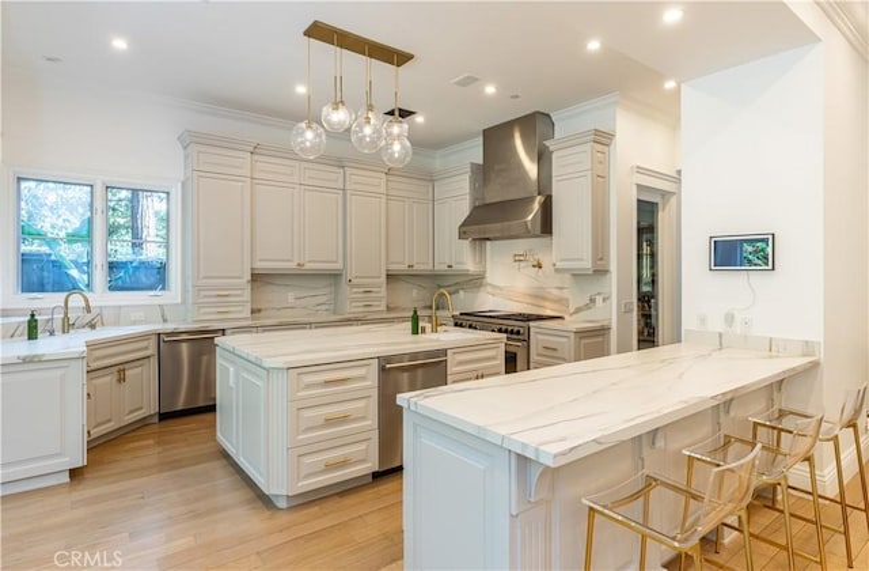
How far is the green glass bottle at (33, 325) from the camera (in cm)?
333.8
